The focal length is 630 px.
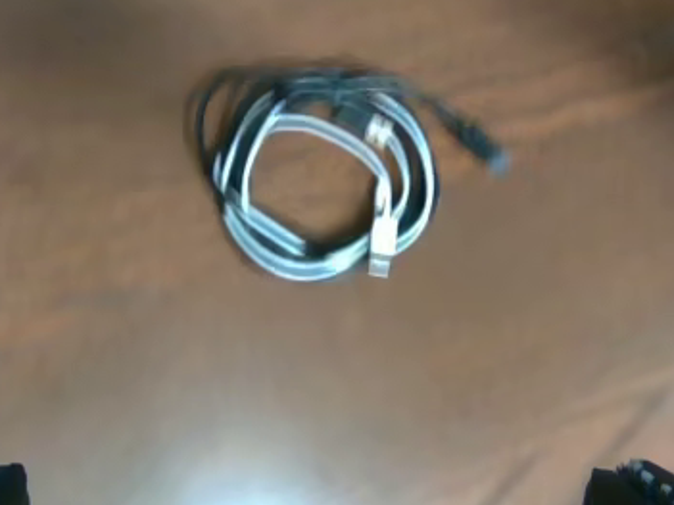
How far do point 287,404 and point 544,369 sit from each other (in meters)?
0.168

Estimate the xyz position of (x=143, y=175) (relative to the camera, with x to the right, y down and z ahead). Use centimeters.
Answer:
(-10.7, -4.2, 34.0)

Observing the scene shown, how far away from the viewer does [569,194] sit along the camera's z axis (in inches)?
16.60

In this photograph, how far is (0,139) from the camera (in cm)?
32.1

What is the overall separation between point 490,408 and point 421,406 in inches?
1.82

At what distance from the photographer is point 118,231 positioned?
1.091ft

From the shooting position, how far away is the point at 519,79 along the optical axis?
42.2 centimetres

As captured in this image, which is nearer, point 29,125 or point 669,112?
point 29,125

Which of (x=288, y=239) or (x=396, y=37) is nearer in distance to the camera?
(x=288, y=239)

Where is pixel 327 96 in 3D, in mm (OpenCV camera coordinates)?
(-6, -90, 368)

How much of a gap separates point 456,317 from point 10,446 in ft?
0.846

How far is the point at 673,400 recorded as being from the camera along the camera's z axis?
1.397 ft

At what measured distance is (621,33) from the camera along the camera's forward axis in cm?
45.2

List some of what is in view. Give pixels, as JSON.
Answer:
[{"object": "white cord", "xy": [306, 246]}]

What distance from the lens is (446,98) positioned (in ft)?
1.323

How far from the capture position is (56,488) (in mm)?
307

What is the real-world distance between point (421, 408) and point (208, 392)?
0.127m

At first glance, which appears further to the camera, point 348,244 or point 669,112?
point 669,112
